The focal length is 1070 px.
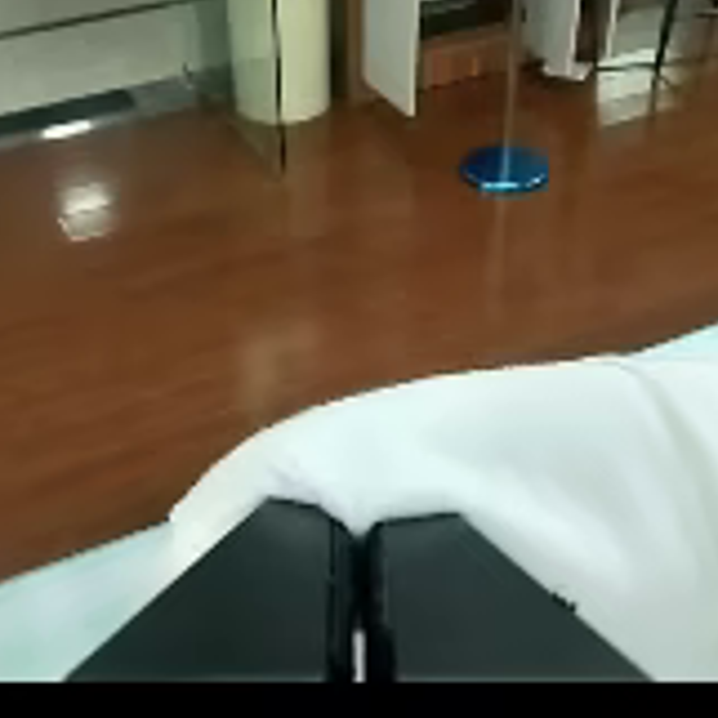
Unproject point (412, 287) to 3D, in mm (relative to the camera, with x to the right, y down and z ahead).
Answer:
(133, -178, 2664)

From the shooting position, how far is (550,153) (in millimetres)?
3167

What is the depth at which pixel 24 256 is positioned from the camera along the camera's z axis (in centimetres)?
276.9

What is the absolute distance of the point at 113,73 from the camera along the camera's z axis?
3420mm

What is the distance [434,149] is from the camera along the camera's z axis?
3.196 metres

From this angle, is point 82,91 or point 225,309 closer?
point 225,309

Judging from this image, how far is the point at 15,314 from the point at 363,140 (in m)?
1.205

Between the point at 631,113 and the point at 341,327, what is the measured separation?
1402mm

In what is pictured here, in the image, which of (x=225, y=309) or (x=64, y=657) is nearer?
(x=64, y=657)

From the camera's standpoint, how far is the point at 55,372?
2.413 meters

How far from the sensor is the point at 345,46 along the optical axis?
334.5 centimetres

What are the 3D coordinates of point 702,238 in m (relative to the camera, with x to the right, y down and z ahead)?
(0.905, -0.318, 2.806)

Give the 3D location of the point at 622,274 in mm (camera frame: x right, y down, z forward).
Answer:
(664, -214, 2694)

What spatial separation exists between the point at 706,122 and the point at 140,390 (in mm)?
1992

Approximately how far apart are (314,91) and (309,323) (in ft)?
3.537

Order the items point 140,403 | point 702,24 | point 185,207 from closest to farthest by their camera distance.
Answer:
point 140,403 < point 185,207 < point 702,24

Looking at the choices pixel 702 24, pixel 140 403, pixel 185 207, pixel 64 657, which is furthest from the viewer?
pixel 702 24

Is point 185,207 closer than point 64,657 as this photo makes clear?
No

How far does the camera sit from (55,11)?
323.7 cm

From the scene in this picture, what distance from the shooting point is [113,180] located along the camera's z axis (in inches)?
120.49

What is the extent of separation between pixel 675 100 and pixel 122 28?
5.837 feet

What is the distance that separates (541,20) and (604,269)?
114.4 cm

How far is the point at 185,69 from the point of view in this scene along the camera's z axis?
3530 mm
